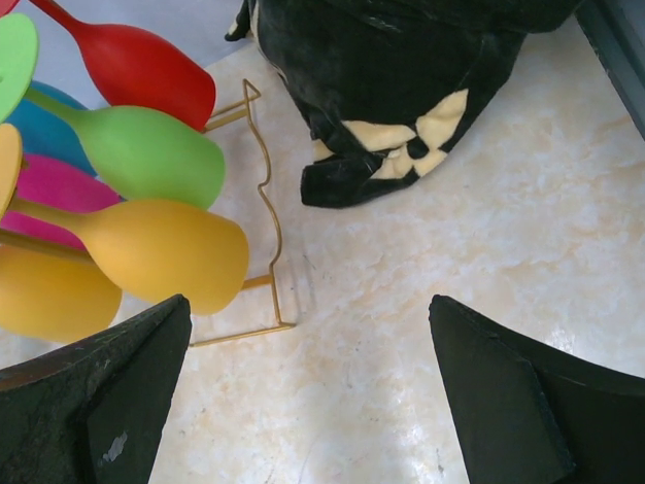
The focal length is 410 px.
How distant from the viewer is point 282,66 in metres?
0.477

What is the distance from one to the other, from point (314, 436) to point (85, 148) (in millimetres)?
362

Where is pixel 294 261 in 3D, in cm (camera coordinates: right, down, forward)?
(-3.5, 2.4, 50.7)

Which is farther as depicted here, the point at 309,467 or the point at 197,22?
the point at 197,22

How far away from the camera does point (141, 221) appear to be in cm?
25.8

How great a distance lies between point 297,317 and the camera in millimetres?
487

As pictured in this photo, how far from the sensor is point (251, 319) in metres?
0.509

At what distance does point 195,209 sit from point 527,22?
0.290 metres

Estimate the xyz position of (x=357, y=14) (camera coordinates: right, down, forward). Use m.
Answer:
(0.028, -0.186, 0.331)

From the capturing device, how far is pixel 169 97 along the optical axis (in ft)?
1.121

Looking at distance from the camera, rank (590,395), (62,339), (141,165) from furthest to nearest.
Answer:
(62,339), (141,165), (590,395)

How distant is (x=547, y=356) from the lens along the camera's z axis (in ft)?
0.287

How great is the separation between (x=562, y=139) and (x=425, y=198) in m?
0.153

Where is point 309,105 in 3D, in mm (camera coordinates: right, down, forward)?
(-16, -167, 497)

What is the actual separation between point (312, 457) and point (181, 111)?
380 millimetres

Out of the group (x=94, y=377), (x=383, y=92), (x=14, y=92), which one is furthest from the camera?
(x=383, y=92)

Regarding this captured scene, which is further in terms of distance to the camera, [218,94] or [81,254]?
[218,94]

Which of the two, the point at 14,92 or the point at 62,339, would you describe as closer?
the point at 14,92

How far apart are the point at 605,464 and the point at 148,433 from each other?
0.106 metres

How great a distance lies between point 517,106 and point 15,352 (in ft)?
2.696

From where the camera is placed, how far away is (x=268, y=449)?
460 millimetres

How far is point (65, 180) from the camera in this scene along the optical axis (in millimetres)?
340

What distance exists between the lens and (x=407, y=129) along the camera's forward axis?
425 mm
